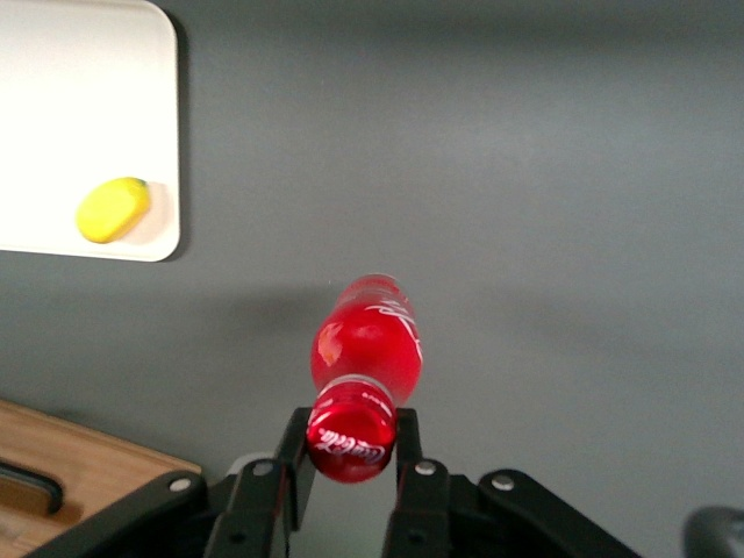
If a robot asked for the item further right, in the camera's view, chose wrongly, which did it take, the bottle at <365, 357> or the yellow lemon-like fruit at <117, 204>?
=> the yellow lemon-like fruit
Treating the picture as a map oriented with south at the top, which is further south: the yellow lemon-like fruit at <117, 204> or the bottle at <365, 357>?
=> the yellow lemon-like fruit
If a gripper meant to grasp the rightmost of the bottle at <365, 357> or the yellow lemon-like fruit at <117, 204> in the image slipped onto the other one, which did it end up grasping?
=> the yellow lemon-like fruit
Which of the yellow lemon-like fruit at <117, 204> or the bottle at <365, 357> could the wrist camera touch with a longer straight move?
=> the yellow lemon-like fruit
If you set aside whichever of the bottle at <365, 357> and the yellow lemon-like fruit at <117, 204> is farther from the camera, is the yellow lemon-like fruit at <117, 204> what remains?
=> no
